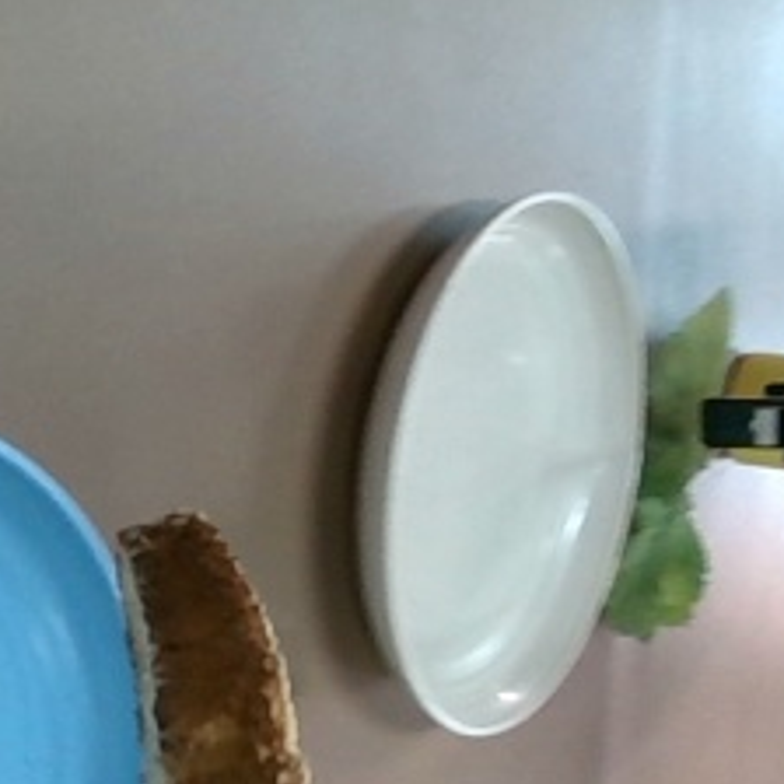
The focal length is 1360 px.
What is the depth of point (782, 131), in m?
0.78
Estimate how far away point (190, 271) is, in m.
0.37
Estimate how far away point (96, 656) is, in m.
0.35
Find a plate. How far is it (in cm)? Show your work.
Position in the image: (509, 404)
Edge pixels: (471, 734), (530, 198)
Size in the image = √((530 − 471)² + (734 − 198)²) = 539 px
Actual size ≈ 20.3 cm
Depth = focal length × actual size ÷ size in the image = 1360 × 20.3 ÷ 539 = 51.2 cm
